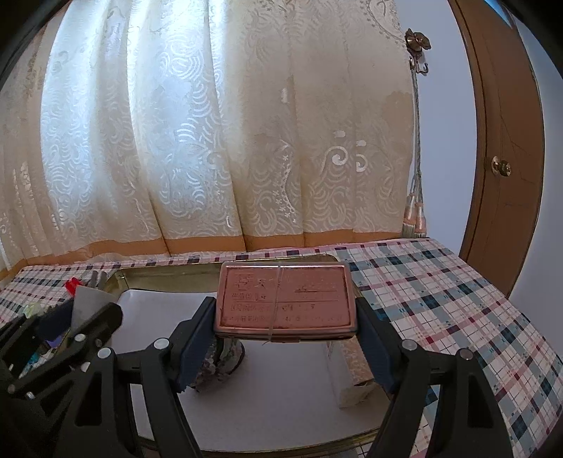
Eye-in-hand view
The distance of the plaid tablecloth @ column 440, row 292 from the spot at pixel column 325, row 173 is about 24.8 cm.
The camera is separated from the plaid tablecloth @ column 440, row 292 by 24.0 cm.
The camera depth at the small white box @ column 347, row 373 is 12.2 cm.
Measured from the camera, the spot at pixel column 287, row 149 is 29.7 cm away.
Straight-line distance, the small white box @ column 347, row 373 to the flat copper-pink tin @ column 285, row 299: 7.3 cm.
The depth of the flat copper-pink tin @ column 285, row 299 is 10.8 cm.
In this image, the depth of the spot at pixel column 325, row 173 is roughly 31.7 cm.
